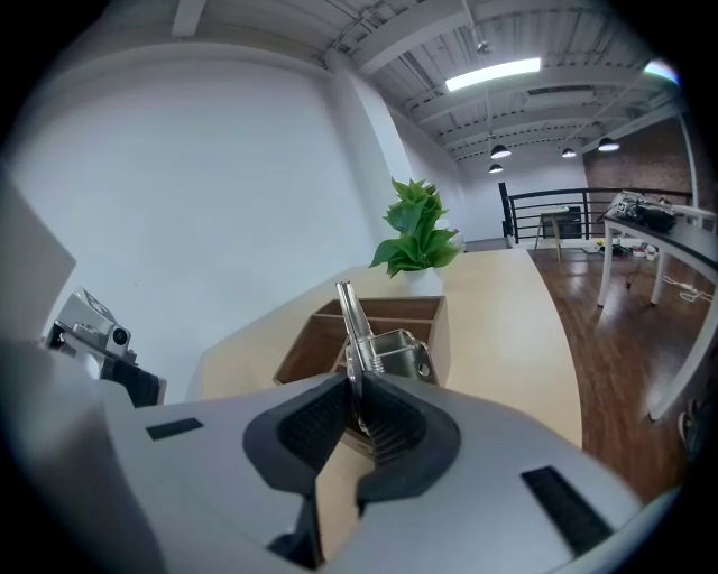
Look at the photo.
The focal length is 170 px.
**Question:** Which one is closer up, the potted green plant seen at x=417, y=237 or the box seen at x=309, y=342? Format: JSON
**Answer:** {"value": "box"}

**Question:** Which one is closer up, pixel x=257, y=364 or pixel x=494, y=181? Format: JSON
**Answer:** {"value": "pixel x=257, y=364"}

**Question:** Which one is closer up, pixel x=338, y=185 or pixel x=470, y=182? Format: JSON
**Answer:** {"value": "pixel x=338, y=185"}

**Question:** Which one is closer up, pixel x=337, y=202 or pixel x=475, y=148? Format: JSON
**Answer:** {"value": "pixel x=337, y=202"}

